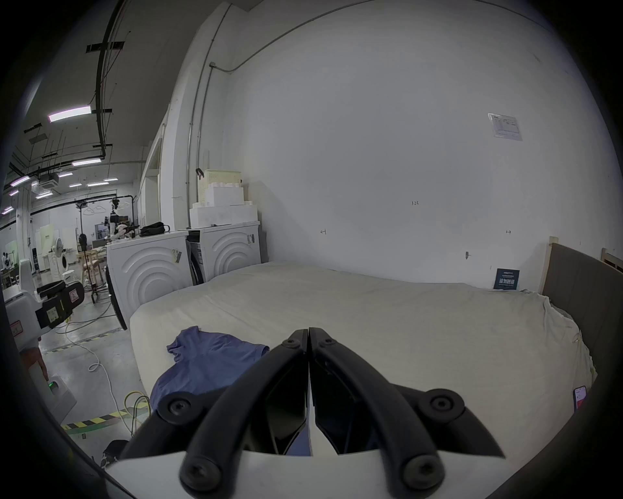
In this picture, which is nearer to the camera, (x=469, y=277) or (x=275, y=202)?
(x=469, y=277)

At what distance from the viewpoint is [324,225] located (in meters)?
1.332

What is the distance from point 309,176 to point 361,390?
4.641ft

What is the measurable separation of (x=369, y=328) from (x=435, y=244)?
2.282 ft

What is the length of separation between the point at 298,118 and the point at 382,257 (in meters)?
1.276

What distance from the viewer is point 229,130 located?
6.004ft

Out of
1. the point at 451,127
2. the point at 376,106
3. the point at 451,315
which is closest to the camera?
the point at 451,315

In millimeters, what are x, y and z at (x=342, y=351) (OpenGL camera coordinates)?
(14, -47, -76)

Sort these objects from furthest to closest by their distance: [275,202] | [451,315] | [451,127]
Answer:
[275,202], [451,127], [451,315]

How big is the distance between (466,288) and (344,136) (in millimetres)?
1225

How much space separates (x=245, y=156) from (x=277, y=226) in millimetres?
884

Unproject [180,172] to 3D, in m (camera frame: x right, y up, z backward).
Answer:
(-1.454, 0.853, -1.593)

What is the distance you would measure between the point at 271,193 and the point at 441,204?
134.2 centimetres

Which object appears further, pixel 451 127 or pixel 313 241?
pixel 313 241

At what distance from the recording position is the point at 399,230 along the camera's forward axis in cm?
103.6

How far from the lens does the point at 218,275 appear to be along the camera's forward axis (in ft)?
3.878

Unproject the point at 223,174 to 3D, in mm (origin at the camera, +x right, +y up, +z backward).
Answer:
(-794, 675, -1437)

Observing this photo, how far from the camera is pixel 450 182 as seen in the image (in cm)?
80.6

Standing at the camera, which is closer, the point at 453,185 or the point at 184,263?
the point at 453,185

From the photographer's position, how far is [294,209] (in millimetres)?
1468

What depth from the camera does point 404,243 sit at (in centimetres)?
103.0

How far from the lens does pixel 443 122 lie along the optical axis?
28.68 inches

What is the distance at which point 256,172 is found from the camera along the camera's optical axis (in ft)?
5.440
